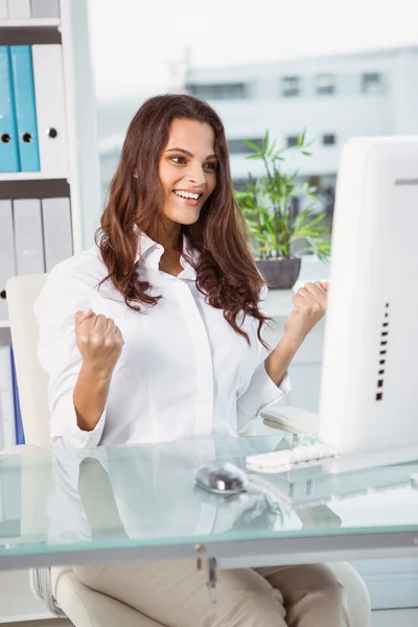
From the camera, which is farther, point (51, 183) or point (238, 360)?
point (51, 183)

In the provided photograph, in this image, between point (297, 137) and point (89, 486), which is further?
point (297, 137)

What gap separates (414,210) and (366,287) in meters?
0.11

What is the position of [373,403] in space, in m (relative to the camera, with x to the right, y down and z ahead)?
(0.21, 0.11, 1.15)

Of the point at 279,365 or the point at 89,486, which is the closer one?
the point at 89,486

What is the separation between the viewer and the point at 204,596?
1322mm

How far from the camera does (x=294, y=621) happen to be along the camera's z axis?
4.57 feet

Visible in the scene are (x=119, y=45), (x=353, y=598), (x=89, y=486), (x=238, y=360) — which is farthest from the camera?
(x=119, y=45)

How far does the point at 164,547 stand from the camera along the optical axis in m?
1.01

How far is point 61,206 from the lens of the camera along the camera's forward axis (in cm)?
254

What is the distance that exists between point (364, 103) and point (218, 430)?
183 centimetres

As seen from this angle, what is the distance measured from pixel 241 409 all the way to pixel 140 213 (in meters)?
0.47

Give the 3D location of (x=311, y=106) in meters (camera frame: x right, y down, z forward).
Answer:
(0.37, -0.74, 3.24)

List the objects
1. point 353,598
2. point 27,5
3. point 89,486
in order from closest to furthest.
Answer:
point 89,486
point 353,598
point 27,5

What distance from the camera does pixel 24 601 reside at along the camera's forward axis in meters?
2.63

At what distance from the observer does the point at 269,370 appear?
1972 mm

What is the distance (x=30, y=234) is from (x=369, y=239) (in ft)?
5.32

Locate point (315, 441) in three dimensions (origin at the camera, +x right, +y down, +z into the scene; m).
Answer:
(0.17, 0.20, 1.44)

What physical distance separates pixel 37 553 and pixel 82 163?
2213 millimetres

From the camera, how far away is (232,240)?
201cm

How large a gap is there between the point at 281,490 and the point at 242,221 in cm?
97

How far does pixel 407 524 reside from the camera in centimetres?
105

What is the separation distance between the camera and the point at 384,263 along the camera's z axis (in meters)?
1.09
